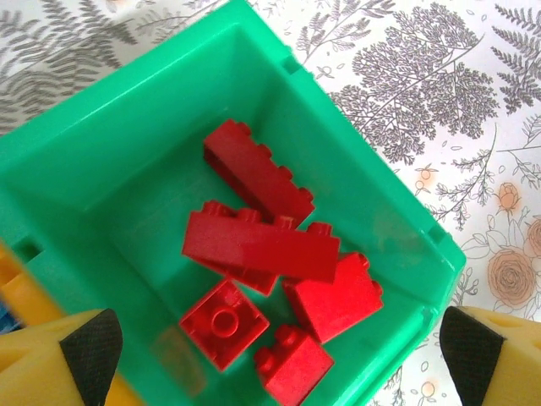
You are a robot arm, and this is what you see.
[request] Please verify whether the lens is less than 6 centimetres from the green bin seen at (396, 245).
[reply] Nope.
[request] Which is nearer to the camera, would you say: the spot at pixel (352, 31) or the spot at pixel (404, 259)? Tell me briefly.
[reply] It's the spot at pixel (404, 259).
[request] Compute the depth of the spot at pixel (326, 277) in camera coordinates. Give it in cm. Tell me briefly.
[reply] The depth is 13.2 centimetres.
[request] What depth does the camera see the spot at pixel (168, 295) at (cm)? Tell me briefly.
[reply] It's about 17.8 centimetres away.
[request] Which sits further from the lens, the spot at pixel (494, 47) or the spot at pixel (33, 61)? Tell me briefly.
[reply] The spot at pixel (494, 47), by depth.
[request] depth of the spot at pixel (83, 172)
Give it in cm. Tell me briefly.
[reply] It's roughly 13.9 centimetres from the lens.
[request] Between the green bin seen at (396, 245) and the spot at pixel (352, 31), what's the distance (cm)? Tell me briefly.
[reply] ~16.1 centimetres
